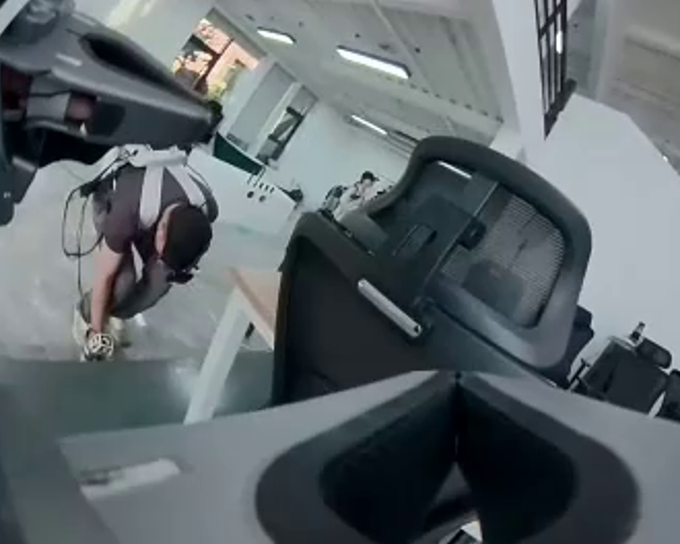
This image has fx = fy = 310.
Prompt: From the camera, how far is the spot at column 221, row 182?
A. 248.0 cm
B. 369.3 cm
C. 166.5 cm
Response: B. 369.3 cm

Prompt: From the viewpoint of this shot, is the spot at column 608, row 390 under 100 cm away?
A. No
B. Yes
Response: A. No

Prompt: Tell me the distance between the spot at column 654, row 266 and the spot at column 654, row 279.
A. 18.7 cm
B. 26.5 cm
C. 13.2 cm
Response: C. 13.2 cm

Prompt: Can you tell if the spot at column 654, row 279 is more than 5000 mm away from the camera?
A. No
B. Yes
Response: A. No

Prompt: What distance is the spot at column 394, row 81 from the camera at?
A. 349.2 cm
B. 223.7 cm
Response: A. 349.2 cm

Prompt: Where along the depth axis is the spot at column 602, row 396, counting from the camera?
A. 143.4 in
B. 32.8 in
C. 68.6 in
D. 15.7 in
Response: C. 68.6 in

